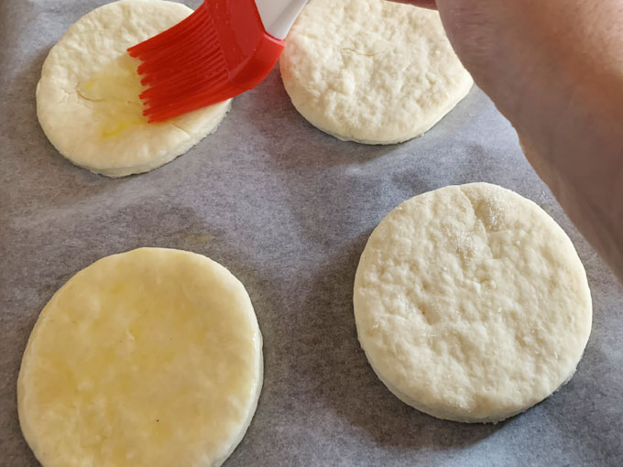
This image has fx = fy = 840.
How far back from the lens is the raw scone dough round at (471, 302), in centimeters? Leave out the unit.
25.7
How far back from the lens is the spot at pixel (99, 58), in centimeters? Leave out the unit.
29.8
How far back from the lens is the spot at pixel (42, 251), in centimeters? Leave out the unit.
27.1
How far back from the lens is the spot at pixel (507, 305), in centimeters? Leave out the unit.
25.7
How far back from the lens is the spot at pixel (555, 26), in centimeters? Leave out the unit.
18.7
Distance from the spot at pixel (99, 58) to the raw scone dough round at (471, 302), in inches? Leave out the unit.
6.2
